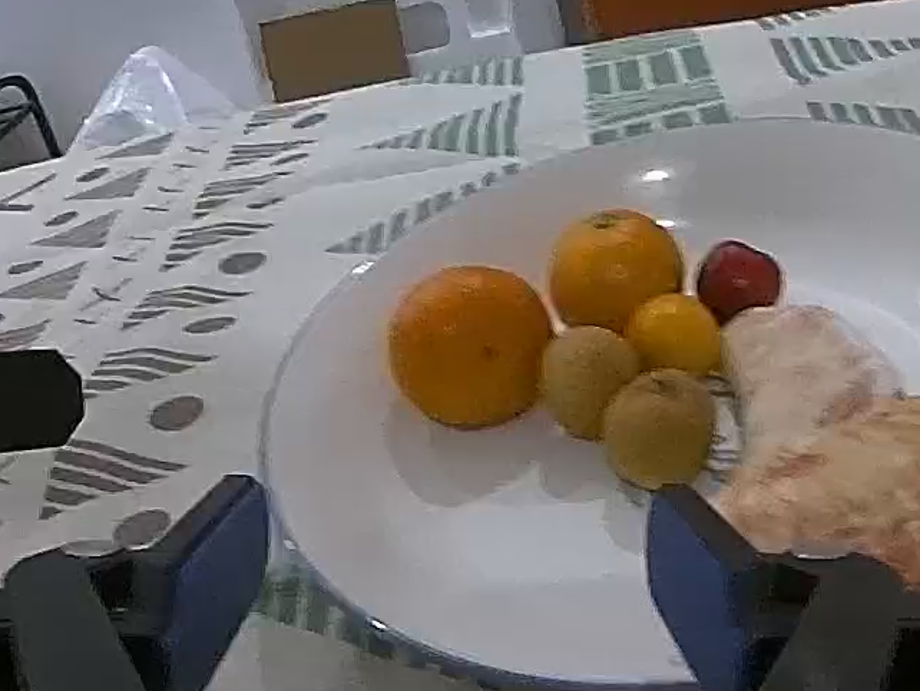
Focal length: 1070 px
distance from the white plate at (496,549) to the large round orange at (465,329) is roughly 5.6 centimeters
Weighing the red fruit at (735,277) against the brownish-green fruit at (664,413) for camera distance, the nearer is the brownish-green fruit.
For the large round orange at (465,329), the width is 4.0 centimeters.
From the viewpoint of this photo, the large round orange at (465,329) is 26.6 centimeters away.
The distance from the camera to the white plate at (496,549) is 24.0 centimeters.
